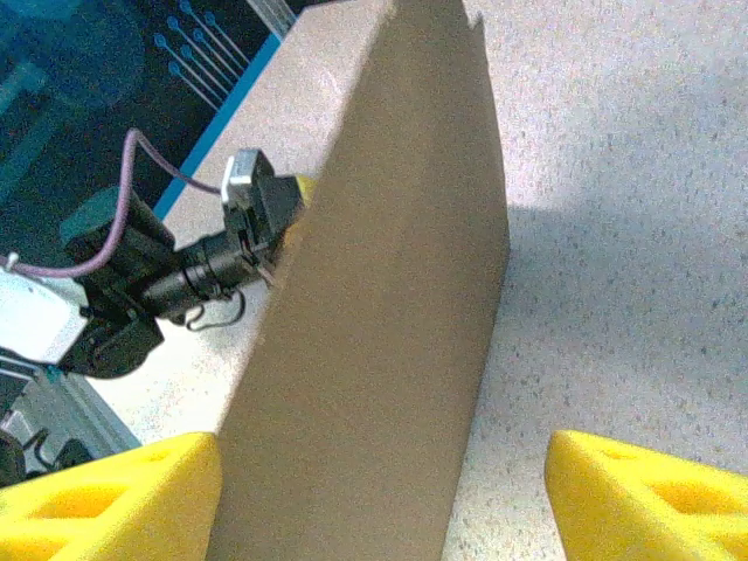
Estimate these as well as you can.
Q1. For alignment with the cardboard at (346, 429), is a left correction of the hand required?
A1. yes

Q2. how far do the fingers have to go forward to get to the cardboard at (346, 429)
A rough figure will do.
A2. around 4 cm

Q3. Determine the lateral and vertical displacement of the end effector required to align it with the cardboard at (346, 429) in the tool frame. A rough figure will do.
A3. 1 cm left / 3 cm down

